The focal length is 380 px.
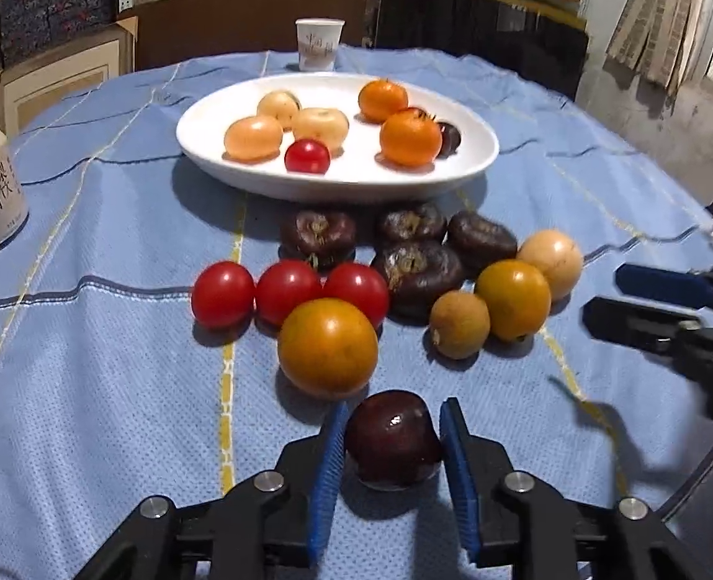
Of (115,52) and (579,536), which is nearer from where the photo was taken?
(579,536)

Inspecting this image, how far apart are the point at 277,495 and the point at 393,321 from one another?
0.12 meters

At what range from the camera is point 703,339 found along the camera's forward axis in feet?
0.30

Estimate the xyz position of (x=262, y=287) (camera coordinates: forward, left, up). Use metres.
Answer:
(0.162, 0.041, 0.002)

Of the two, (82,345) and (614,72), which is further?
(614,72)

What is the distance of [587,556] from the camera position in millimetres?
54

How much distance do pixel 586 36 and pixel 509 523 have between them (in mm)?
1958

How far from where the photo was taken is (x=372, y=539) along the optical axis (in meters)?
0.11

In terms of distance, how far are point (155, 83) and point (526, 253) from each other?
0.59 metres

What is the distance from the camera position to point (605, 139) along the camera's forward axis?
1.403 feet

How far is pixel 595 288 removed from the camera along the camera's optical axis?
211 mm

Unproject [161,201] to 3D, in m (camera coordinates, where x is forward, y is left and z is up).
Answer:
(0.242, 0.140, 0.064)

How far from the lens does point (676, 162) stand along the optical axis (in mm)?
1071

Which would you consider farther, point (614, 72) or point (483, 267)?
point (614, 72)

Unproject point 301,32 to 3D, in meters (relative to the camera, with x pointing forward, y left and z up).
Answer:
(0.472, 0.090, 0.383)

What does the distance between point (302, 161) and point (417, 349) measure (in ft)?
0.45

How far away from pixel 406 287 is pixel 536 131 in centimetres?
31.8

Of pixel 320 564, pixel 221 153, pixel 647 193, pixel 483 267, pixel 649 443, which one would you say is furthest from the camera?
pixel 647 193

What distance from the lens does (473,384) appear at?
0.16m

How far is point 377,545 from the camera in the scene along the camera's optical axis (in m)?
0.11

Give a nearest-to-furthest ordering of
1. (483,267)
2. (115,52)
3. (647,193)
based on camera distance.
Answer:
1. (483,267)
2. (647,193)
3. (115,52)

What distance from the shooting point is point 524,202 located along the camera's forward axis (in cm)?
27.6

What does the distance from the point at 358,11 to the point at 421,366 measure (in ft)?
4.71
